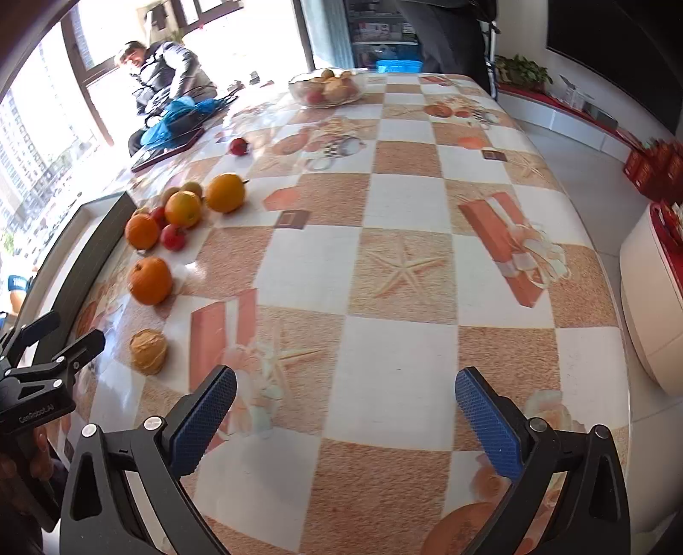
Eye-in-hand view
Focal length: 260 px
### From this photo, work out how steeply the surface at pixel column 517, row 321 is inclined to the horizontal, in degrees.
0

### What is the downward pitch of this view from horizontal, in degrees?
55

